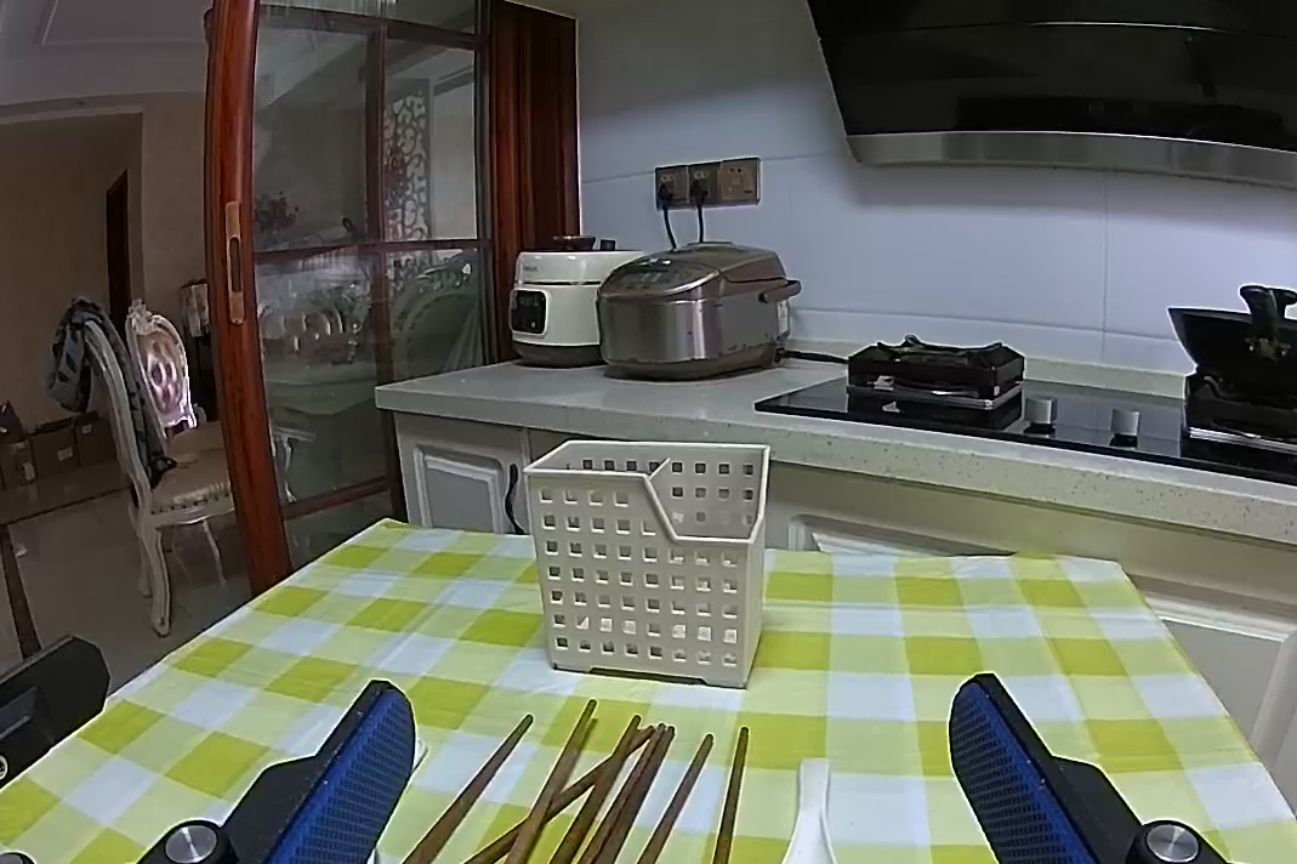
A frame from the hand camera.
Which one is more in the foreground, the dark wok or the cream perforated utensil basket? the cream perforated utensil basket
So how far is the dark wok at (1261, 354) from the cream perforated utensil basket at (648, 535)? 719 mm
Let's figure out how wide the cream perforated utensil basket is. 149 mm
